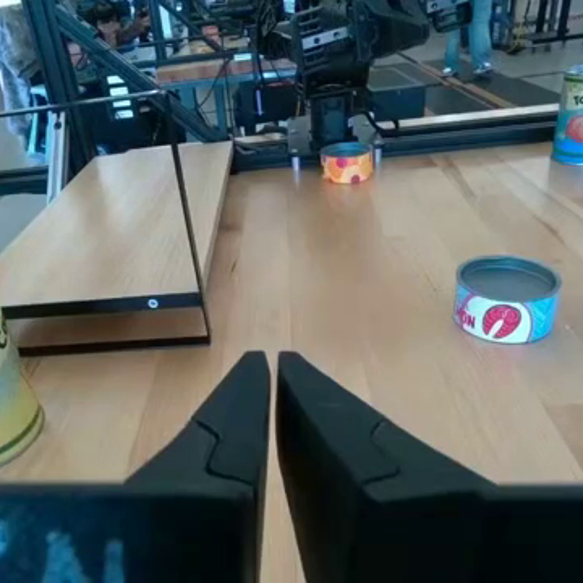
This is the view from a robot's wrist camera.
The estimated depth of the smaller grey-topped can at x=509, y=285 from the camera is 36.1 cm.
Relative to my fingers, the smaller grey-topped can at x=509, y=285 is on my right.
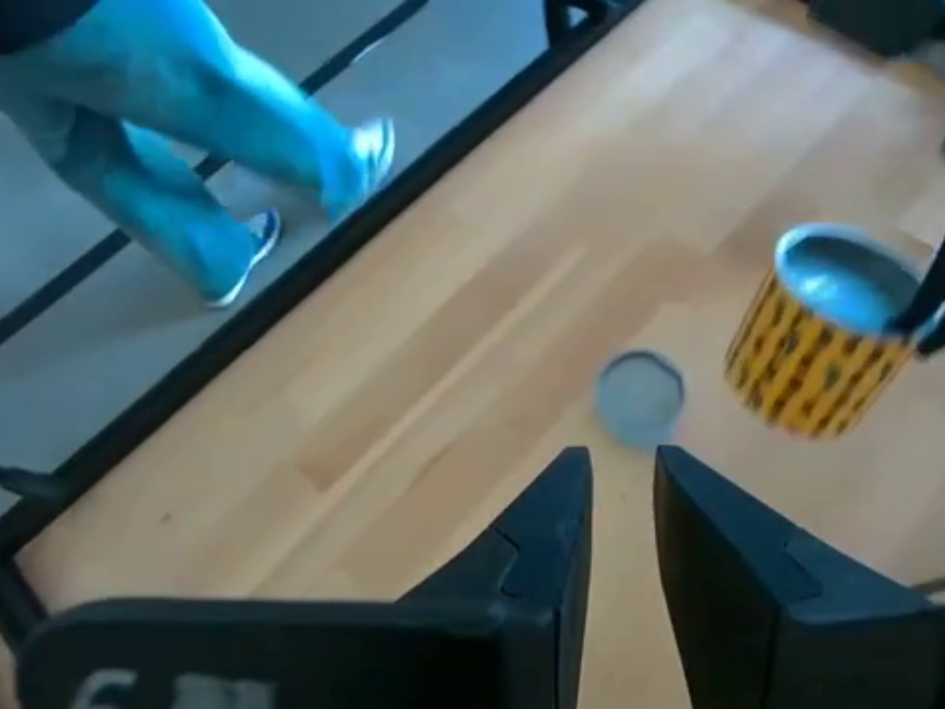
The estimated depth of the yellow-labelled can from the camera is 23.3 cm.
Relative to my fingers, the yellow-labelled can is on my right.
